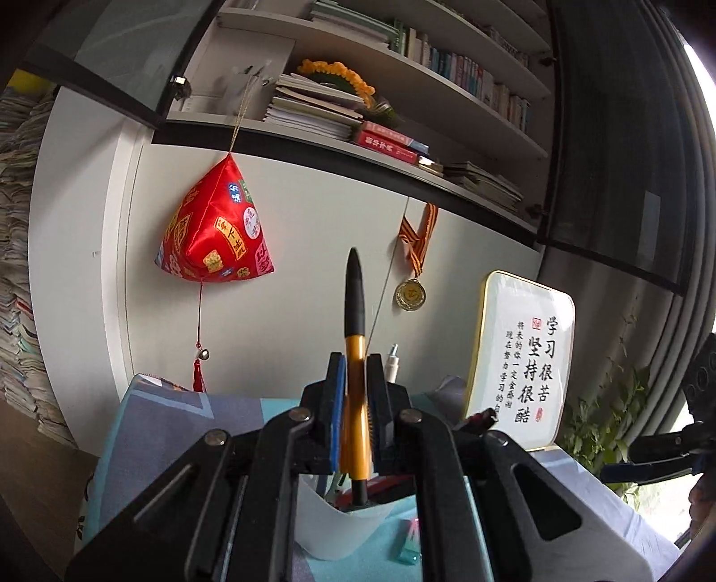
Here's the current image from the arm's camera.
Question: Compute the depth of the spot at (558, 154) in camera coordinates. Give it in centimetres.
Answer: around 64.3 cm

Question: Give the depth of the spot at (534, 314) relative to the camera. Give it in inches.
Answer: around 12.8 in

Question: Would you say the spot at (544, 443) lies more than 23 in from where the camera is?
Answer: no

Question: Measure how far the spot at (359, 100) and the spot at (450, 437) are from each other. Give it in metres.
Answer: around 0.590 m

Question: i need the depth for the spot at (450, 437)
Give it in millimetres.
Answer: around 66 mm

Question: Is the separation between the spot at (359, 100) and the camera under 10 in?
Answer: no

